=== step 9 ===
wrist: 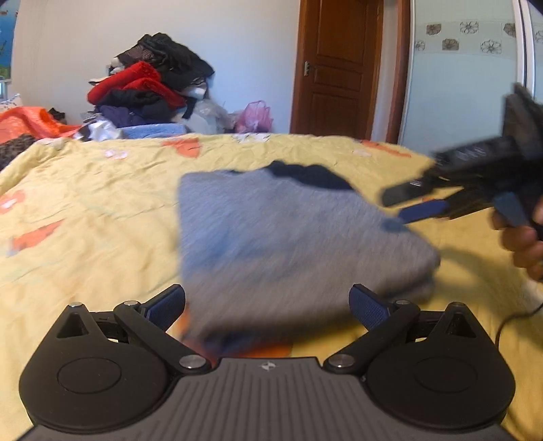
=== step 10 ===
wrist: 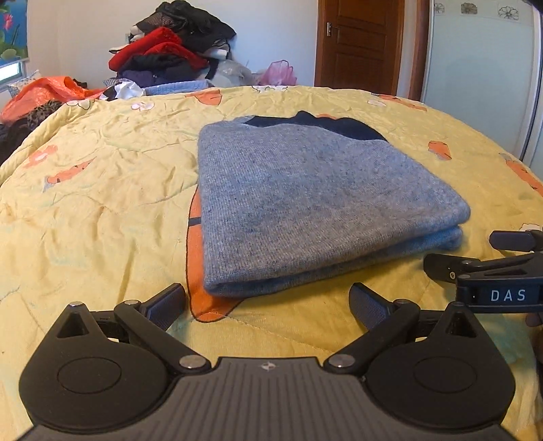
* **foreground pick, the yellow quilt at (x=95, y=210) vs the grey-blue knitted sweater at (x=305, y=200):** grey-blue knitted sweater
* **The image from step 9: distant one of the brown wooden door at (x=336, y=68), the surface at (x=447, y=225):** brown wooden door at (x=336, y=68)
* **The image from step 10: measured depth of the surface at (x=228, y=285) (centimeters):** 14.1
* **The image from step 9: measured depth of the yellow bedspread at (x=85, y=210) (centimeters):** 28.4
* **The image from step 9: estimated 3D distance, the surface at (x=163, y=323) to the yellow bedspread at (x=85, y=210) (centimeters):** 27.6
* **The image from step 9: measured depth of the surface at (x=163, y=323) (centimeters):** 10.7
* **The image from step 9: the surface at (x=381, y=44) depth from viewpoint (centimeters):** 202.4
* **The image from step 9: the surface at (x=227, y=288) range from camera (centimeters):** 15.9
